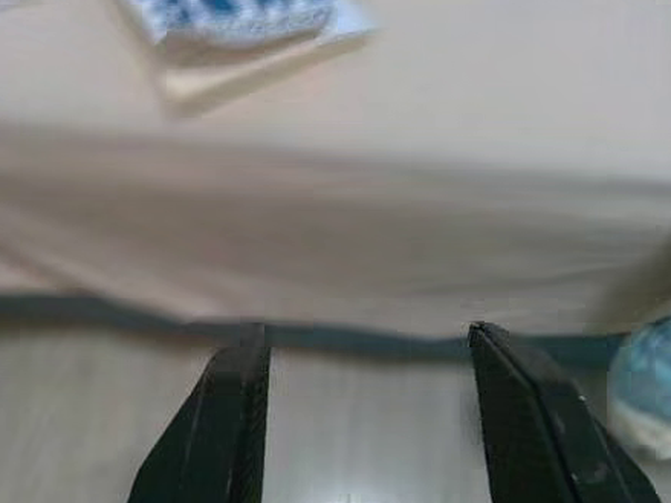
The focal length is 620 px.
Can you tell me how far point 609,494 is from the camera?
0.070m

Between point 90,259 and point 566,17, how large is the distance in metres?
0.425

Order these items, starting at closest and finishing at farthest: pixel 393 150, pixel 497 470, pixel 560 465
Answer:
pixel 560 465
pixel 497 470
pixel 393 150

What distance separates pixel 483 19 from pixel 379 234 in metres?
0.169

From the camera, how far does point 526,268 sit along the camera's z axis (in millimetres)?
481

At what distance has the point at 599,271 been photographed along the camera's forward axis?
1.555 feet

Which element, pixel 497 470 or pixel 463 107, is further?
pixel 463 107

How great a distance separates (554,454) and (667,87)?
0.432 metres

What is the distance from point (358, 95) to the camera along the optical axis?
0.409m

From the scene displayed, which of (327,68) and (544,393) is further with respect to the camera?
(327,68)

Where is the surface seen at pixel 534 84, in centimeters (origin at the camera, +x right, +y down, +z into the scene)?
(13.5, -11.3, 42.6)

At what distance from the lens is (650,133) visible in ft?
1.374

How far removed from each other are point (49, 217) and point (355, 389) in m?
0.417

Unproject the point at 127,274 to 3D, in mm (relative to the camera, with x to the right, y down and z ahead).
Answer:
(-188, 21, 554)

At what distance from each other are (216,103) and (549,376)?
35.1cm

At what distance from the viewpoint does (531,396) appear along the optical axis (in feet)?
0.274

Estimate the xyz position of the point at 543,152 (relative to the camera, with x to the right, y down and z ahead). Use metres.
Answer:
(0.136, -0.065, 0.410)

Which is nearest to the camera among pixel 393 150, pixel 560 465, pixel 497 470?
pixel 560 465

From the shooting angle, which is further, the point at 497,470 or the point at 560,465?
the point at 497,470

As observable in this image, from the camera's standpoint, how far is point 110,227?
1.614 feet

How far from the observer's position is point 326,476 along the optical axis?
27.81 inches

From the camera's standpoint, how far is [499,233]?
0.447m

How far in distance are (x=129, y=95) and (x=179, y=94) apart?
0.034 m
